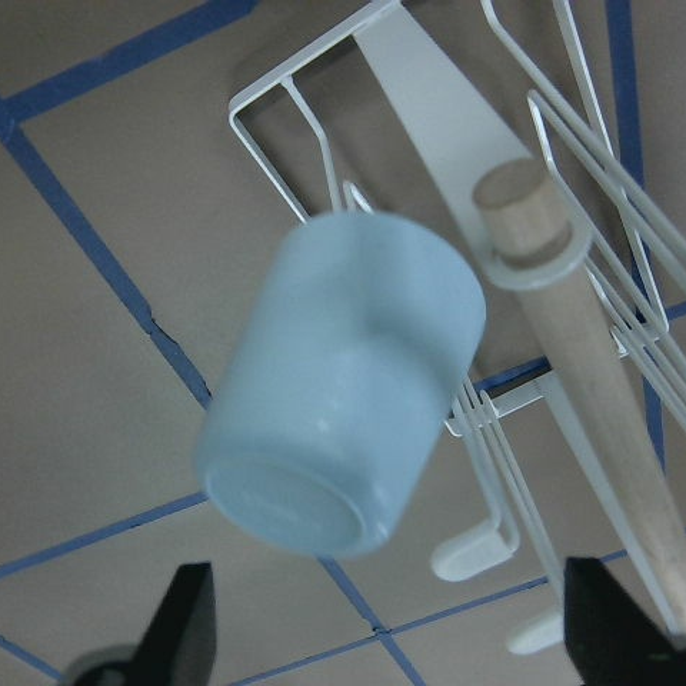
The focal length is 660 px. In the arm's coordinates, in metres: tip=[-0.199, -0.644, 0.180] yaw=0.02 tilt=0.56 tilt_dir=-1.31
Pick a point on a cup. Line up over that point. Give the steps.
Cup: pixel (349, 368)
Going straight down, the gripper lands at: (301, 240)
Error right in the picture: about -0.006 m (measured parallel to the ground, though from here the point appears right of the landing spot)
Error up in the picture: about 0.058 m (measured parallel to the ground, though from here the point appears below the landing spot)
Picture right, in the arm's axes = (cos(yaw), sin(yaw)) = (cos(0.02), sin(0.02)) = (1.000, 0.020)
Picture up, in the arm's axes = (-sin(yaw), cos(yaw)) = (-0.020, 1.000)
Move = error right * picture right + error up * picture up = -0.006 * (1.000, 0.020) + 0.058 * (-0.020, 1.000) = (-0.007, 0.058) m
Target = tip + move = (-0.199, -0.644) + (-0.007, 0.058) = (-0.206, -0.586) m
Distance to move = sqrt((-0.007)^2 + 0.058^2) = 0.058 m
Lined up before moving (within 0.02 m)? 0.058 >= 0.02, so no
